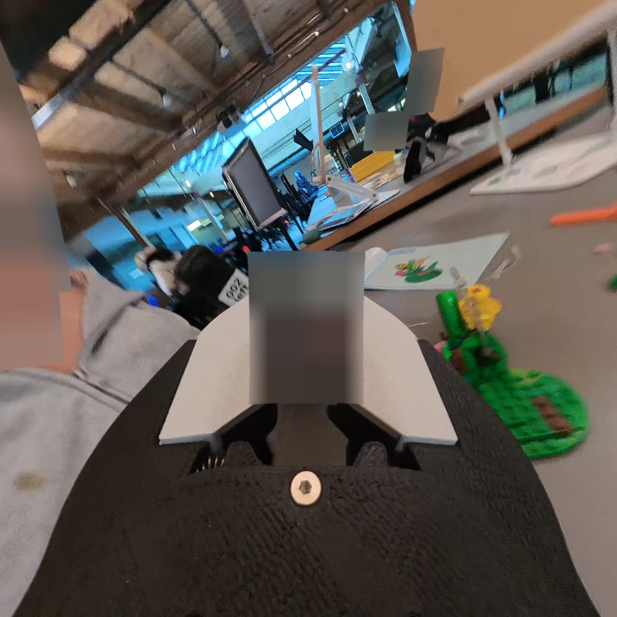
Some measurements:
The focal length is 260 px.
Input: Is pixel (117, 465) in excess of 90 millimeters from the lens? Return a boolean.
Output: False
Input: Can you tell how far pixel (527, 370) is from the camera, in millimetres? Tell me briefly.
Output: Pixel (527, 370) lies at roughly 182 millimeters from the camera.
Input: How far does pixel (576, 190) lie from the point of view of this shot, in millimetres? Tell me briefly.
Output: Seen from the camera, pixel (576, 190) lies at a depth of 343 millimeters.
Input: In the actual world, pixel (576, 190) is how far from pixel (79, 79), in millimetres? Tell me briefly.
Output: Taking depth into account, pixel (576, 190) and pixel (79, 79) are 4554 millimeters apart.
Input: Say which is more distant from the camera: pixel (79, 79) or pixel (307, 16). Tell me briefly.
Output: Ranking pixel (79, 79) and pixel (307, 16) by depth, the farther comes out as pixel (307, 16).
